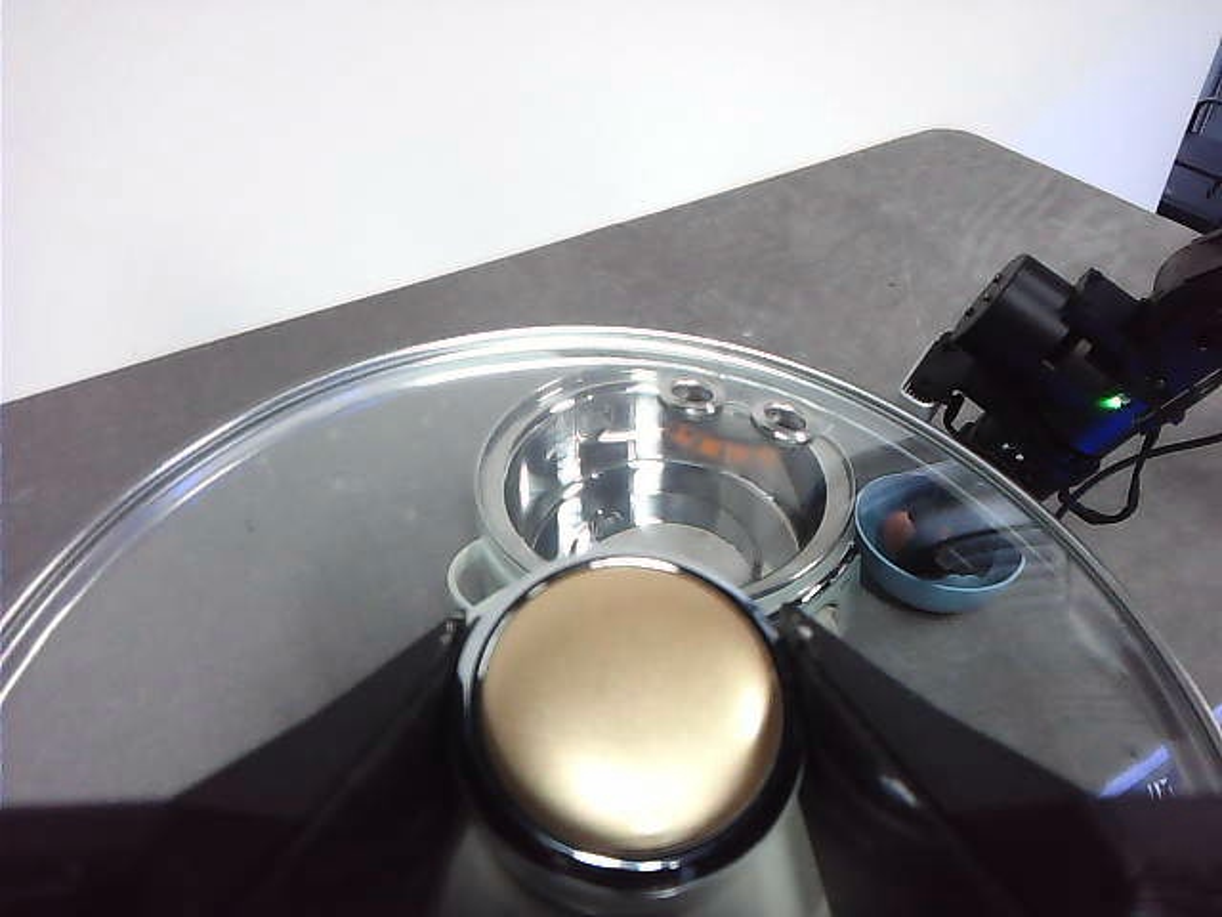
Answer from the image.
With col = int(2 * x / width), which index would the lid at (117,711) get, column 1 or column 0? column 0
Would a hand coming straight in from the right edge of the frame pass the lid's horizontal position before reaching the gold-topped knob's? no
With view-space z negative in front of the camera, would the gold-topped knob or the lid have a z of smaller magnitude? Answer the gold-topped knob or the lid. the gold-topped knob
